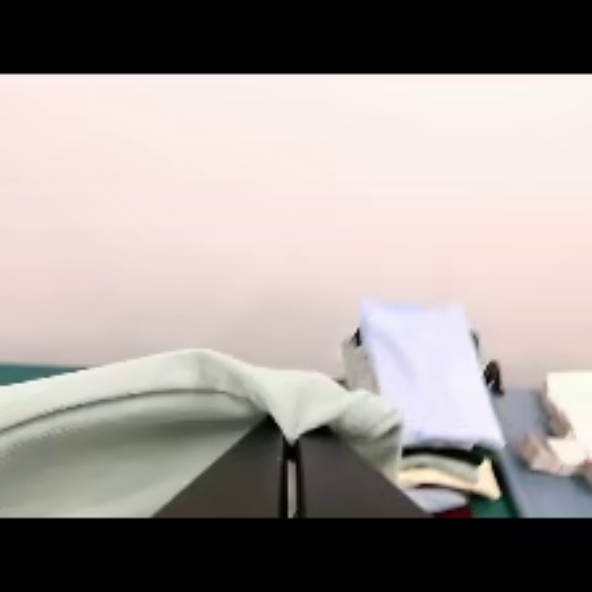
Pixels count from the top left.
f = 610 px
From this vantage point, how far off is point 302,437? Give it in centimetres.
=> 14.6
I need to know: is point 379,495 over 8.8 cm from the camera?
=> yes
How far from the camera would you say point 321,445 is? Give it in centimetres.
=> 13.8
How far into the scene is point 315,463, counting from the camera? Give it in centimetres.
=> 13.1
Taking depth into account, what's the distance between point 379,495 and point 321,445? Give it in centimetres.
=> 2.7
What depth does the camera see point 384,495 at? Give it in centimetres.
=> 11.3
